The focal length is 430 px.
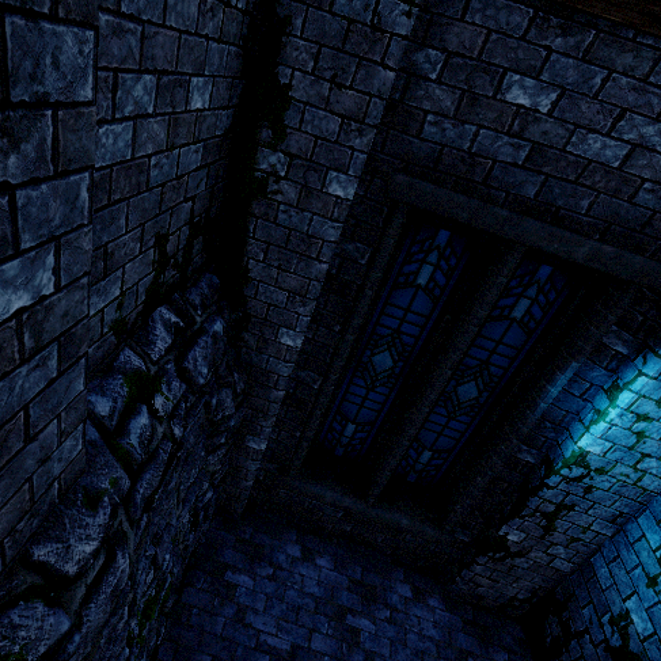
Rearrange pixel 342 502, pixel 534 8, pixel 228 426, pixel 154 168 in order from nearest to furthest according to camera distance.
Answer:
pixel 154 168 → pixel 534 8 → pixel 228 426 → pixel 342 502

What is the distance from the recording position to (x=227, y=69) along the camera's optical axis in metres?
2.90

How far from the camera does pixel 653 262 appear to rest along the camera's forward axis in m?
3.62

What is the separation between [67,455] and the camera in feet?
5.93

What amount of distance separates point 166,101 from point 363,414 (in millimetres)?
4005

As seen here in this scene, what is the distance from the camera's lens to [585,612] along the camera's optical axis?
497 centimetres

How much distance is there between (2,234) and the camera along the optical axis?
1040 millimetres

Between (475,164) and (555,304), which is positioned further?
(555,304)

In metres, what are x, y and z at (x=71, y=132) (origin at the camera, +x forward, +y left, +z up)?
(1.17, 0.73, 0.55)

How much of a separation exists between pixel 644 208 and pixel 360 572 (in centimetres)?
498

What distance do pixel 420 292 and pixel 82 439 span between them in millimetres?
3388

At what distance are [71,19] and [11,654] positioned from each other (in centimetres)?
223

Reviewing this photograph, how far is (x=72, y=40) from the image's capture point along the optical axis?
41.9 inches

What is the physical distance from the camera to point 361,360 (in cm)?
495

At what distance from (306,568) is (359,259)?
12.8 feet

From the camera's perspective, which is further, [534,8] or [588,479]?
[588,479]

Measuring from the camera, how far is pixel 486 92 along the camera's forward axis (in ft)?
10.8

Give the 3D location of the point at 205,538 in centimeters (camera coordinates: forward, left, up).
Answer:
(519, 155, -254)

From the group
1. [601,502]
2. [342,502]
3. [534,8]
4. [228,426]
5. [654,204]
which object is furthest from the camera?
[342,502]

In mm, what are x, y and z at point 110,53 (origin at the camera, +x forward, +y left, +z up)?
(1665, 874, 1093)

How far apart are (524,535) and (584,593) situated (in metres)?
0.94

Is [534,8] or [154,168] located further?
[534,8]

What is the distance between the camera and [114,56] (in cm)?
170
